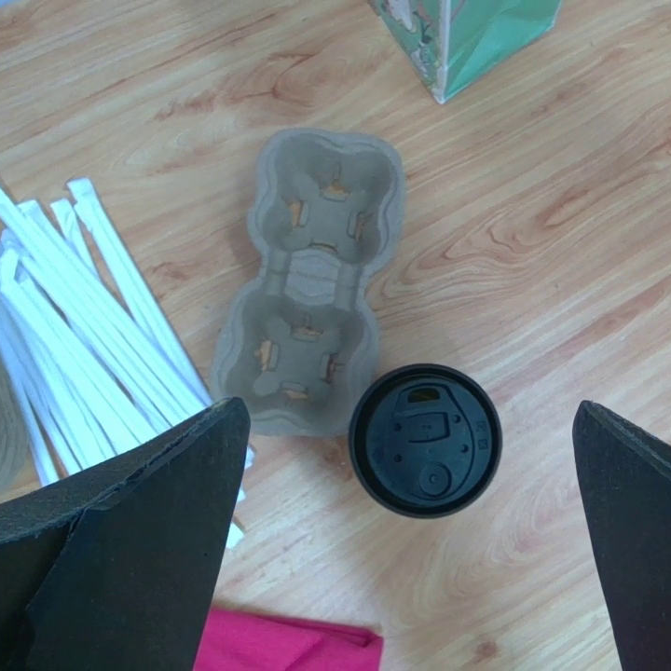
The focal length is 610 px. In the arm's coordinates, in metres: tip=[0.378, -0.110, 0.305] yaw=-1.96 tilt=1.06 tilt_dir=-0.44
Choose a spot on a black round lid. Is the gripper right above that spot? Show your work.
Black round lid: pixel (427, 441)
Spot straight below the gripper: (379, 436)
Error right in the picture ≈ 0.027 m
Error up in the picture ≈ -0.002 m
Picture right, in the arm's axes = (cos(yaw), sin(yaw)) = (cos(-1.96), sin(-1.96)) = (-0.379, -0.925)
Picture up, in the arm's axes = (-sin(yaw), cos(yaw)) = (0.925, -0.379)
Move = error right × picture right + error up × picture up = 0.027 × (-0.379, -0.925) + (-0.002) × (0.925, -0.379) = (-0.012, -0.024) m
New position = tip + move = (0.378, -0.110) + (-0.012, -0.024) = (0.366, -0.134) m
Distance to move = √((-0.012)² + (-0.024)²) = 0.027 m
Lined up (within 0.02 m)? 0.027 ≥ 0.02, so no
